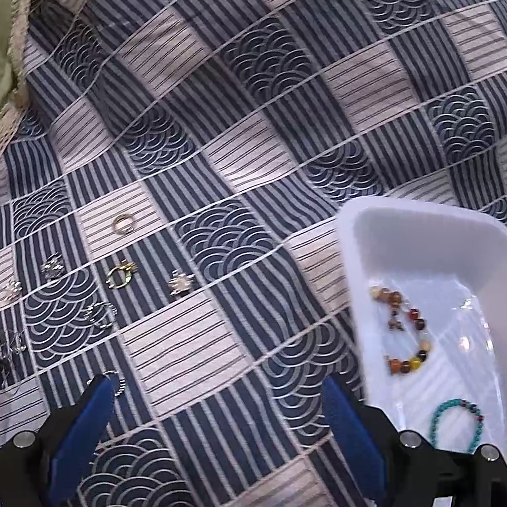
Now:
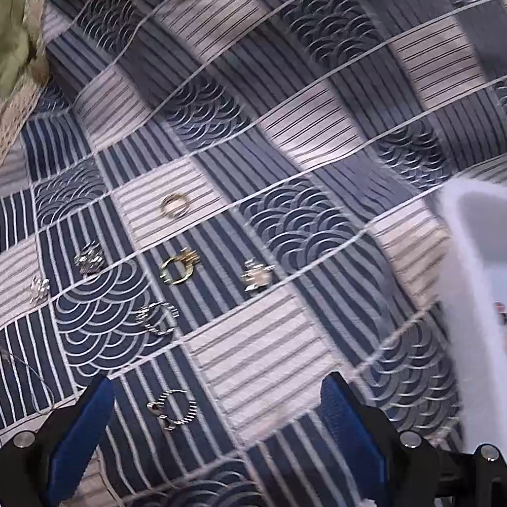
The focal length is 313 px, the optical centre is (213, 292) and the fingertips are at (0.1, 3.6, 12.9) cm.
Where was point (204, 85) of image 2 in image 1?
[156, 118]
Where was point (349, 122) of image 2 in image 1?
[283, 148]
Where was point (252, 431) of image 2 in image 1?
[167, 406]
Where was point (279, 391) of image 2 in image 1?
[192, 376]
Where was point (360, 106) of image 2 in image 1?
[293, 133]
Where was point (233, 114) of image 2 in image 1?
[181, 143]
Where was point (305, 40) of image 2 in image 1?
[243, 75]
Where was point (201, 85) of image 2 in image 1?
[154, 118]
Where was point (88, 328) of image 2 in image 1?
[49, 322]
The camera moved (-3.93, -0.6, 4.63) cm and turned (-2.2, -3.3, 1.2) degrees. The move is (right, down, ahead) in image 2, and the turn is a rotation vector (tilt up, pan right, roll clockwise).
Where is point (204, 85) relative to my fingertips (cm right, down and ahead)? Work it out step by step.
In image 1: (156, 118)
Lens distortion: too large to triangulate
Depth: about 24.7 cm
Right of the camera: about -0.9 cm
Down from the camera: about -19.4 cm
Offset = (right, down, depth) - fingertips = (-0.9, -19.4, 24.7) - (0.1, 3.6, 12.9) = (-1.0, -23.0, 11.8) cm
Is that point where the fingertips would close? no
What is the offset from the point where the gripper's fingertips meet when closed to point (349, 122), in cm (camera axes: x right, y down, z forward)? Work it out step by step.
In image 1: (283, 148)
Lens distortion: too large to triangulate
Depth: about 23.8 cm
Right of the camera: about 12.5 cm
Down from the camera: about -15.6 cm
Offset = (right, down, depth) - fingertips = (12.5, -15.6, 23.8) - (0.1, 3.6, 12.9) = (12.4, -19.2, 10.9) cm
Is that point where the fingertips would close? no
